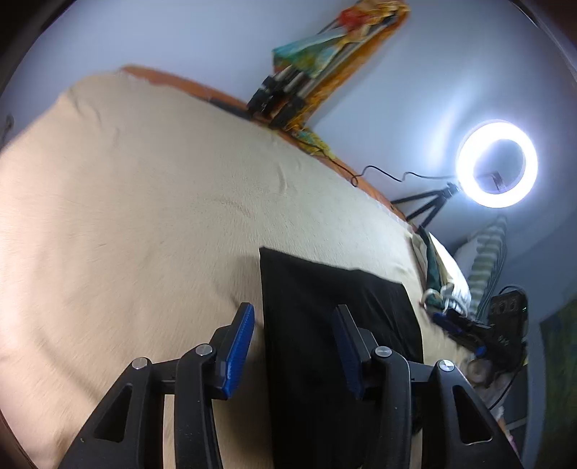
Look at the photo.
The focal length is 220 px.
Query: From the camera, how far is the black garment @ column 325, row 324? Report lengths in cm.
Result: 18.5
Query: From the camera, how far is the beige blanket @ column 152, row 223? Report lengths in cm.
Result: 13.7
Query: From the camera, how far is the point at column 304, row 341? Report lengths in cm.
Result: 16.4
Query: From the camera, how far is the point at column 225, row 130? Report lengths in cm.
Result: 24.4
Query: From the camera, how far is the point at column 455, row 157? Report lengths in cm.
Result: 43.0
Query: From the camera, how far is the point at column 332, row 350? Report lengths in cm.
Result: 17.4
